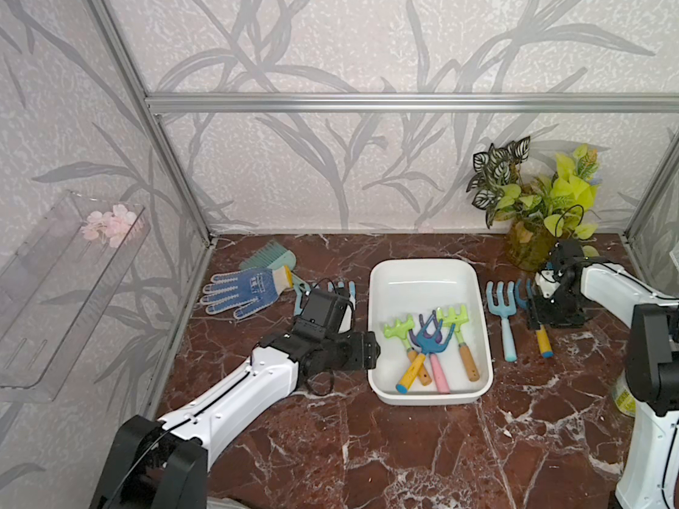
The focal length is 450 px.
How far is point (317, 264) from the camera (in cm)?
116.8
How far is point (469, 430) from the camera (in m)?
0.886
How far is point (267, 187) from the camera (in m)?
1.157
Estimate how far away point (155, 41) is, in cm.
87.5
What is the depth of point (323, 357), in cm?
66.8
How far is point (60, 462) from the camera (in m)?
0.756
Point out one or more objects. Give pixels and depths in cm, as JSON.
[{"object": "blue rake pink handle", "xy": [430, 340], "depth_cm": 99.7}, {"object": "white storage box", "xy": [403, 286], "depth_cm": 111.1}, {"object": "aluminium frame crossbar", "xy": [162, 105], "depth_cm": 95.1}, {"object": "blue white work glove", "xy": [244, 293], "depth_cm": 110.0}, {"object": "dark patterned leaf plant", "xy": [494, 168], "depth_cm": 105.5}, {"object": "pink artificial flowers", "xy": [119, 226], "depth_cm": 76.6}]
